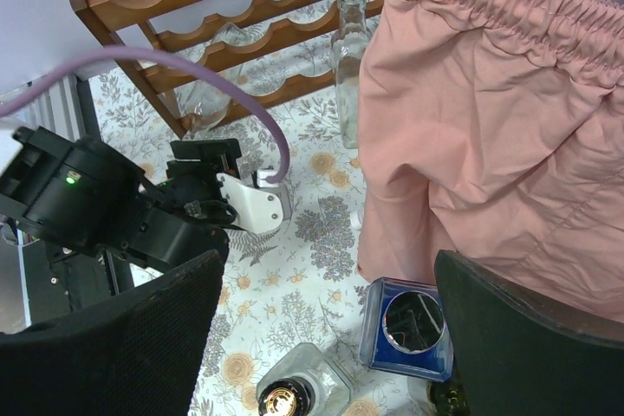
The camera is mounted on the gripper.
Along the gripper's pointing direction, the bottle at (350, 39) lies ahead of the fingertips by 13.9 inches.
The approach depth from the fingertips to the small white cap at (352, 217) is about 10.9 inches.
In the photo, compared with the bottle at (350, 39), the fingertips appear lower.
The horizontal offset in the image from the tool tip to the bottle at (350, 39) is 0.9 inches right.
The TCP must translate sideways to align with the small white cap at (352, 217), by 1.2 inches right.
